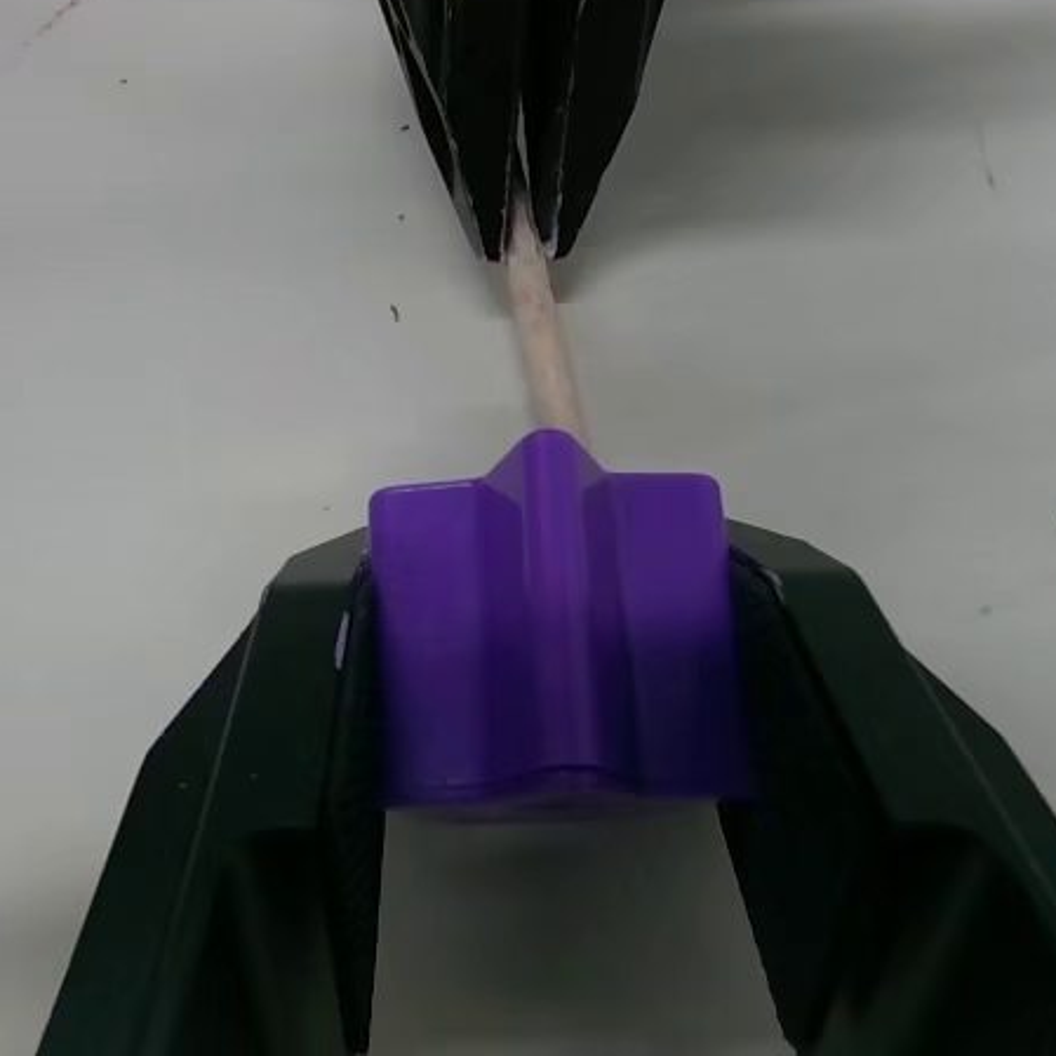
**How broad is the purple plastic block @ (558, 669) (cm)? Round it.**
Looks like 3 cm.

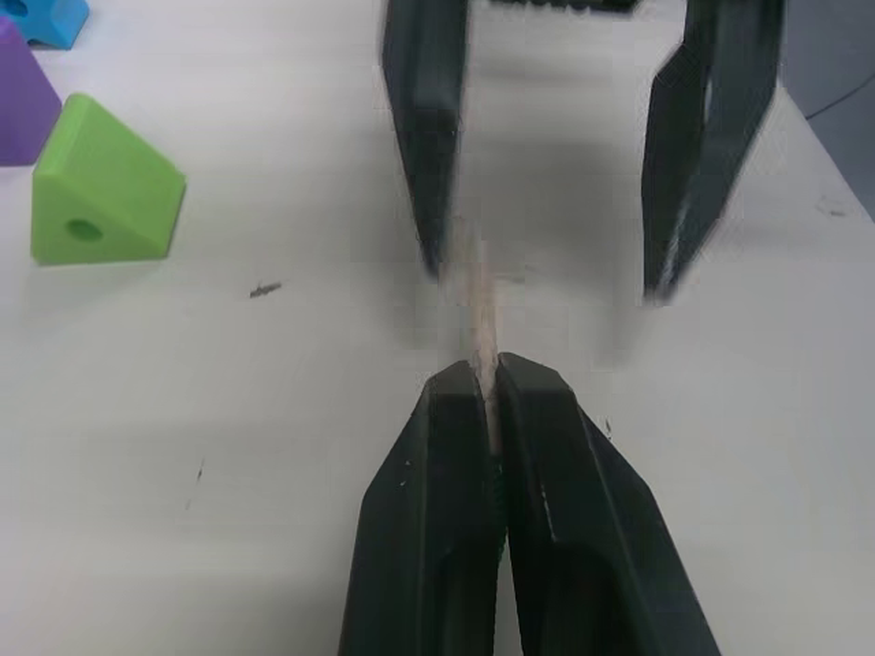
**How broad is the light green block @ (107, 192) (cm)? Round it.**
Looks like 4 cm.

